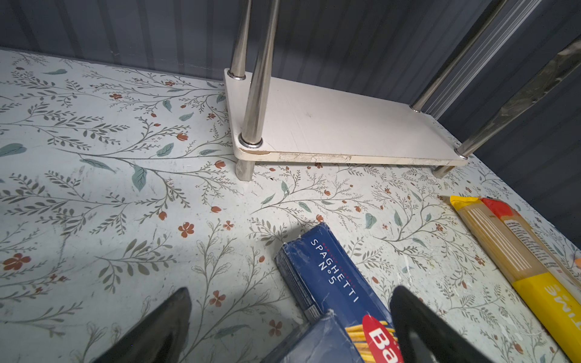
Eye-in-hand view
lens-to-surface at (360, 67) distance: 583 millimeters.
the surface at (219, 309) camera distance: 194 millimeters.
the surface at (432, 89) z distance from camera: 470 millimeters.
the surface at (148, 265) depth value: 198 millimeters.
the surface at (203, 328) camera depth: 181 millimeters.
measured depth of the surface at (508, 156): 611 millimeters.
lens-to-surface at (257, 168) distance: 321 millimeters.
